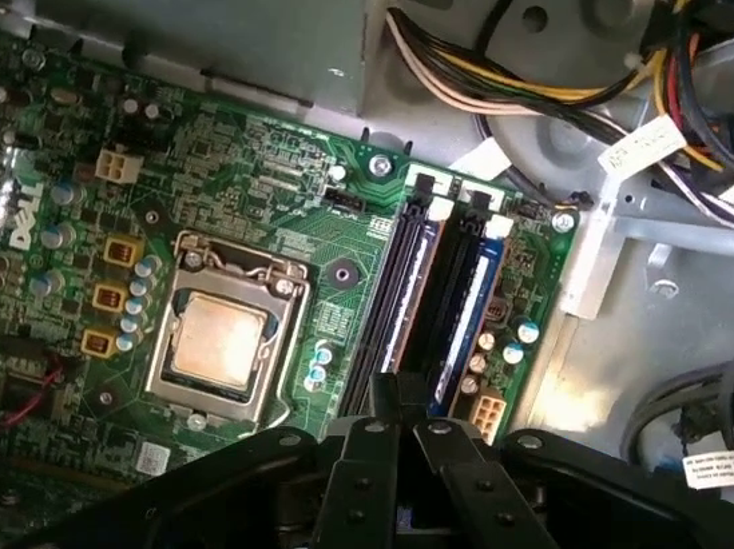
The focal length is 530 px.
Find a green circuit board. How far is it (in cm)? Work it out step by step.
Pixel: (234, 172)
Endpoints: (67, 473), (179, 88)
Span in pixels = √((179 − 67)² + (473 − 88)²) = 401 px
Physical span ≈ 15.9 cm
Distance from the camera = focal length × physical span / span in pixels = 530 × 15.9 / 401 = 21.0 cm
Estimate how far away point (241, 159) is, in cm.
19.7
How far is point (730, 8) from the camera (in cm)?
13.5
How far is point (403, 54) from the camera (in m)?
0.18
